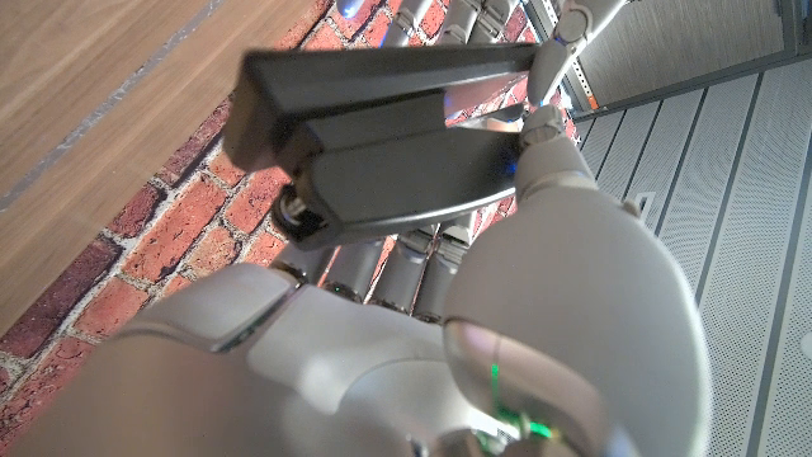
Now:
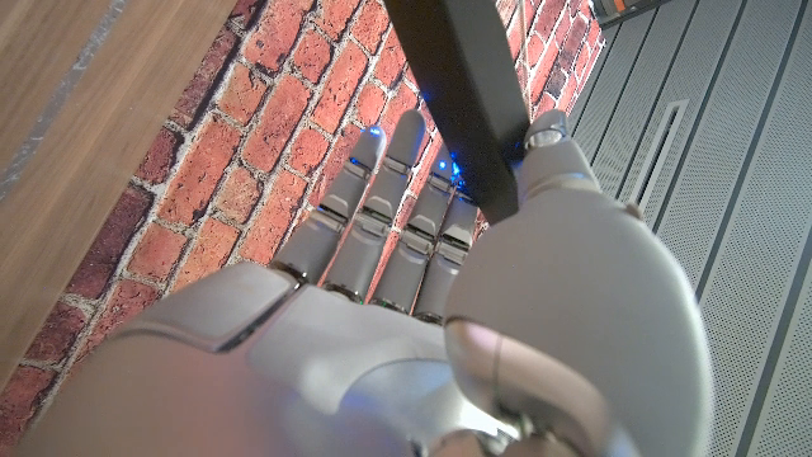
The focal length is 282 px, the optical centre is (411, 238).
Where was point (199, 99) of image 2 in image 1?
[190, 160]
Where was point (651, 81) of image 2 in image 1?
[621, 172]
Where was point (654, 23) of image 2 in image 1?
[622, 124]
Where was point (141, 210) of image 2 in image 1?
[105, 263]
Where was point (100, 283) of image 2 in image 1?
[38, 340]
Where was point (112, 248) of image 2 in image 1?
[61, 301]
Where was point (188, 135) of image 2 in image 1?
[172, 192]
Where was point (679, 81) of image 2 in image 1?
[645, 176]
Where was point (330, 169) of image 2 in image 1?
hidden
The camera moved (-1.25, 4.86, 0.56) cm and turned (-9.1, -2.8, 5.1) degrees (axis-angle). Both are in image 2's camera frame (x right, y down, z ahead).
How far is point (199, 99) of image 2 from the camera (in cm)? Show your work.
Same point in image 1: (190, 160)
Lens distortion: small, but non-square pixels can throw off triangulation
Estimated depth ≈ 48.5 cm
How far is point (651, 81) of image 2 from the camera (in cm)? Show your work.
Same point in image 1: (621, 172)
Lens distortion: small, but non-square pixels can throw off triangulation
Estimated depth ≈ 149.8 cm
